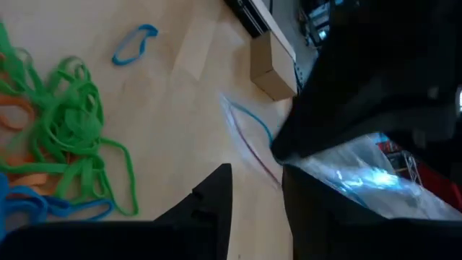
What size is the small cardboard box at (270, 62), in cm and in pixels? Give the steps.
True size ≈ 14.3 cm
Edge pixels: (267, 32), (275, 100)
Apparent size = √((275 − 267)² + (100 − 32)²) = 68 px
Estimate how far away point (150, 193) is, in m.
0.235
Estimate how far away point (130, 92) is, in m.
0.247
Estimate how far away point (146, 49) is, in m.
0.279
